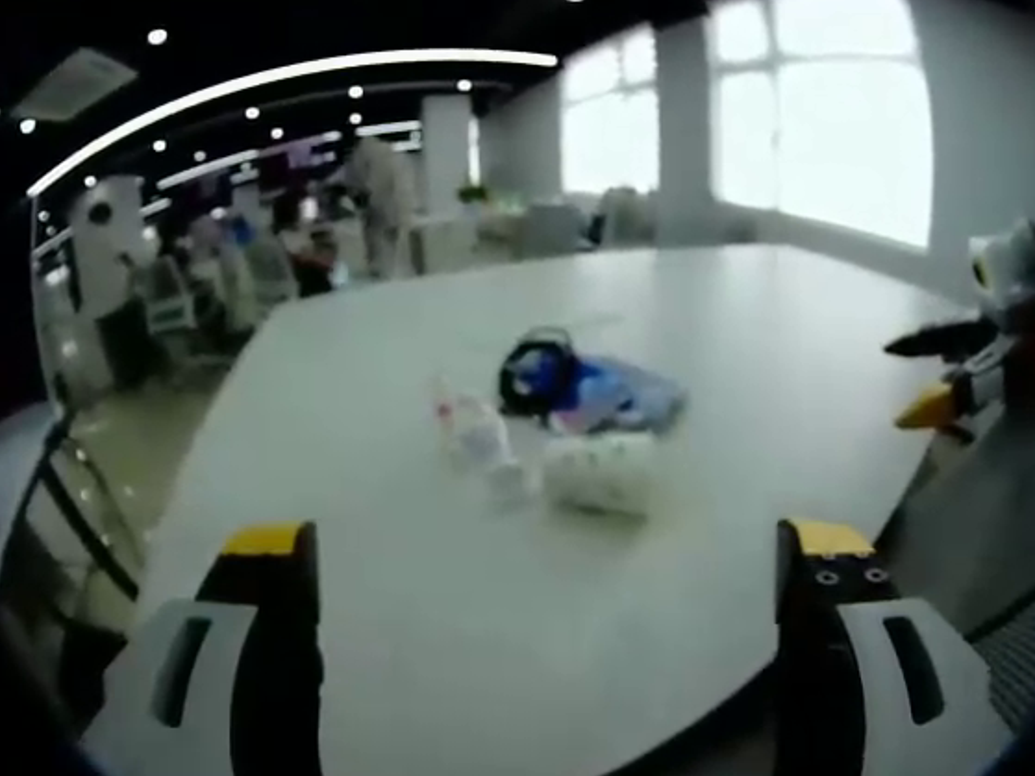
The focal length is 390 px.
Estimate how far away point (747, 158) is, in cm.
228.8
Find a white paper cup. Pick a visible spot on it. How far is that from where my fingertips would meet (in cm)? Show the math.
Where the fingertips would meet: at (534, 515), depth ~ 12.4 cm
White paper cup: at (602, 473), depth ~ 28.3 cm
Forward = object depth - fingertip depth = 28.3 - 12.4 = 15.9 cm
Right of the fingertips ~ 4.8 cm
Down from the fingertips ~ 3.1 cm
Distance = sqrt(forward**2 + right**2 + down**2) = sqrt(15.9**2 + 4.8**2 + 3.1**2) = 16.9 cm
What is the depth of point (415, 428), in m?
0.424
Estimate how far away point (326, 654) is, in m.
0.176
